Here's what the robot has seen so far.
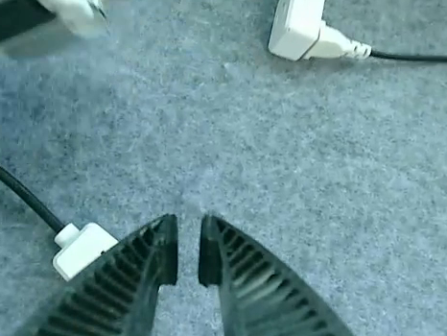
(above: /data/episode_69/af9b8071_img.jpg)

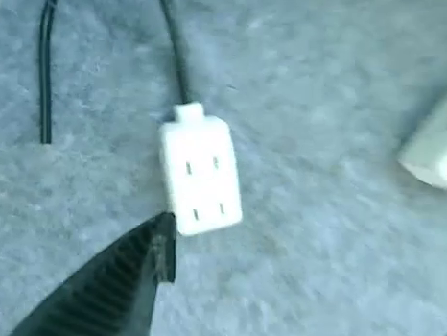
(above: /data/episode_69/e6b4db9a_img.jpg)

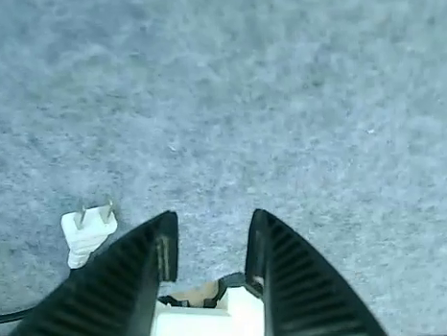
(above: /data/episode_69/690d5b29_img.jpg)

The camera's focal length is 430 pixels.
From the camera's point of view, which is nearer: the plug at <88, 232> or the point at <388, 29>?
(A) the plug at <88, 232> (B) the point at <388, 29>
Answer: (B)
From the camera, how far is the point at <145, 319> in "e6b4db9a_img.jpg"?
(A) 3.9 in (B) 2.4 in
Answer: (A)
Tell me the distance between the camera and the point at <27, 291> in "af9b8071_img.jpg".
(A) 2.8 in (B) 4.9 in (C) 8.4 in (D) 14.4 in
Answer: (C)
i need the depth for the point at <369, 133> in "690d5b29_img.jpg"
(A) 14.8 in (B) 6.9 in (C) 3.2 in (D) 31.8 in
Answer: (B)
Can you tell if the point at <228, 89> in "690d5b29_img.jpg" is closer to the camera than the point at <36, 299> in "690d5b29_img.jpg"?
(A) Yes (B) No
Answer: (A)
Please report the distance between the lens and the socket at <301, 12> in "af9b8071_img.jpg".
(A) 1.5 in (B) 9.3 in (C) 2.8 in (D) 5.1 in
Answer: (B)
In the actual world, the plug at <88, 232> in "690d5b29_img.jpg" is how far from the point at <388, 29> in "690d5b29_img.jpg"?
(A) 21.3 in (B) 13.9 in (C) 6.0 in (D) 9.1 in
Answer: (C)
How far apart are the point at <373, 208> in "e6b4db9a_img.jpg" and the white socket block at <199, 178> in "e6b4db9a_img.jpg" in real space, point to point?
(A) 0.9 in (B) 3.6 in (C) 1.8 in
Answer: (B)
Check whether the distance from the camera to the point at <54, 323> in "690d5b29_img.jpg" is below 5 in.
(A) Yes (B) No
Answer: (A)
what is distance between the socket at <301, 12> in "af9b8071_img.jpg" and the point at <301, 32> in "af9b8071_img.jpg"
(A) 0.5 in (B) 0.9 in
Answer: (A)
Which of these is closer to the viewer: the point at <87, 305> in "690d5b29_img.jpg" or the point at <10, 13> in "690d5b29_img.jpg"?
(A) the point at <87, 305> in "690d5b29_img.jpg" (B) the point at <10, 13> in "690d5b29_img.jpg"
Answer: (A)
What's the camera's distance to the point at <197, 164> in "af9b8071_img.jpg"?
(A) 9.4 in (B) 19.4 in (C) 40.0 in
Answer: (A)
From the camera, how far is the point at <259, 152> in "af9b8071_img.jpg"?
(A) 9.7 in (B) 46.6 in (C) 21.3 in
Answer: (A)
